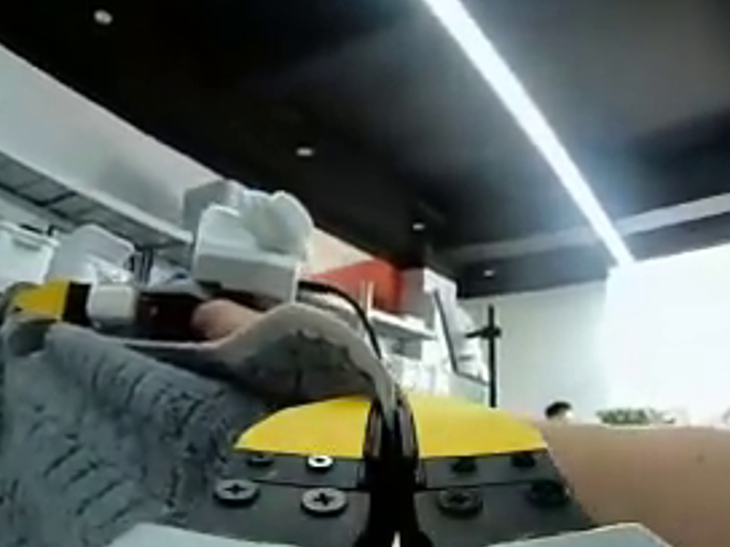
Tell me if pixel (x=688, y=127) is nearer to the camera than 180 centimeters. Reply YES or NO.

NO

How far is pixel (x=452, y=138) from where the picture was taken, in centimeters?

Approx. 393.8 centimeters

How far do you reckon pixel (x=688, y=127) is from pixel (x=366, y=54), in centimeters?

Approx. 246.7 centimeters

